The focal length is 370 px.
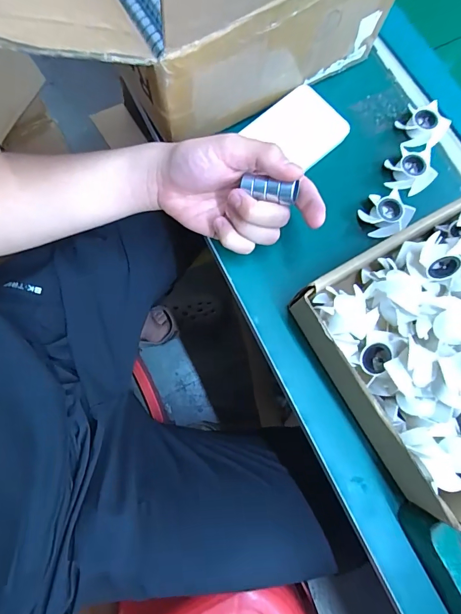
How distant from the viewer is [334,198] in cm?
37.1

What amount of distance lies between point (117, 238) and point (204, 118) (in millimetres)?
196

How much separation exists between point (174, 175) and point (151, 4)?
0.198 m

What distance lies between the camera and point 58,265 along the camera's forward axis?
0.436 metres

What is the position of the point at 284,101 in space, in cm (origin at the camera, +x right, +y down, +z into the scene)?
(5.1, -19.9, 36.4)

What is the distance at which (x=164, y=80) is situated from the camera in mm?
267

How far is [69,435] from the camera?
401mm

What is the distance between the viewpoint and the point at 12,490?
0.300 metres

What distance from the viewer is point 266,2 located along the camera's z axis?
0.264 meters

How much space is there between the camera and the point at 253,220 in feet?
0.961

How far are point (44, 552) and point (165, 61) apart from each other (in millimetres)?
457

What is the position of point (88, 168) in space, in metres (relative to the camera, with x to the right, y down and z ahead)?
(-0.128, -0.124, 0.320)

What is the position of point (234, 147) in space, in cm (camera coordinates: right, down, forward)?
(0.2, -11.9, 27.6)

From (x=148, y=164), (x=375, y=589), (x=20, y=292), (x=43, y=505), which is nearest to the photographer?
(x=148, y=164)

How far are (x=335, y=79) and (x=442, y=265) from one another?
0.757 ft

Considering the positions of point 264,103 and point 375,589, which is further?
point 375,589

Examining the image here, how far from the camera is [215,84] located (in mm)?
304

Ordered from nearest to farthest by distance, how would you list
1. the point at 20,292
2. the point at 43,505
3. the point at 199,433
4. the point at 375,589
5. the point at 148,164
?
the point at 148,164
the point at 43,505
the point at 20,292
the point at 199,433
the point at 375,589

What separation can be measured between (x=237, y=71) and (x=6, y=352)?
1.062 ft

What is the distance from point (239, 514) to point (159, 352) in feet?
2.057

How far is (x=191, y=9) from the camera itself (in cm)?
23.3

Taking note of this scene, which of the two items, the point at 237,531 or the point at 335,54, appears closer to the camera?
the point at 335,54

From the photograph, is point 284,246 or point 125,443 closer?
point 284,246
